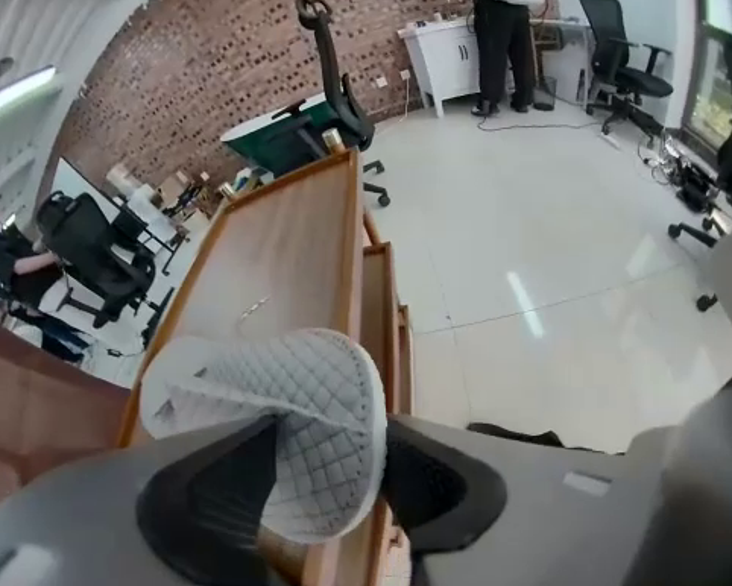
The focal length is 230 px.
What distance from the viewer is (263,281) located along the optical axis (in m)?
0.246

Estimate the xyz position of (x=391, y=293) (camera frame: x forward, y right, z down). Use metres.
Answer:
(0.422, 0.046, 0.001)

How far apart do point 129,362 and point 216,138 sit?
255.3cm

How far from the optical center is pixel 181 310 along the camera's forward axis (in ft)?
0.917

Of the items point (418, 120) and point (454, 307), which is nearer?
point (454, 307)

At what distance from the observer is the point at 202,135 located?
193.0 centimetres

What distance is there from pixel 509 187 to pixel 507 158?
337mm

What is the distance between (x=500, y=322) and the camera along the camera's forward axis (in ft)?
2.579

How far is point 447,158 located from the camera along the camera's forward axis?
144.9cm

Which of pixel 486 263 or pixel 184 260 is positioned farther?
pixel 184 260

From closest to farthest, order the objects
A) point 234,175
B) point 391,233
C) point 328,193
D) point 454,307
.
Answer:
point 328,193 → point 454,307 → point 391,233 → point 234,175

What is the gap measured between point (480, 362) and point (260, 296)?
2.434ft

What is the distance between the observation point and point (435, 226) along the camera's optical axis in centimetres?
113.2

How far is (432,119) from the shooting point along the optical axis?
191.3cm

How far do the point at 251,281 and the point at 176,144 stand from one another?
10.367 feet

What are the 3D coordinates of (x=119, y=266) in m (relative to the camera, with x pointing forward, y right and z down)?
(0.879, -1.413, -0.186)

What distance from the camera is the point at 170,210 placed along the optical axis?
2094mm

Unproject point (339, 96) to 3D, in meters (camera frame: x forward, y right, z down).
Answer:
(0.942, -0.094, -0.969)

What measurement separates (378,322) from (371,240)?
191mm

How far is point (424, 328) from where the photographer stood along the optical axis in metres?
0.851

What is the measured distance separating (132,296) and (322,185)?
1.483 m

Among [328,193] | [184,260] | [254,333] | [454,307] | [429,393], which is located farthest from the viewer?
[184,260]

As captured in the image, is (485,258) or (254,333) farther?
(485,258)
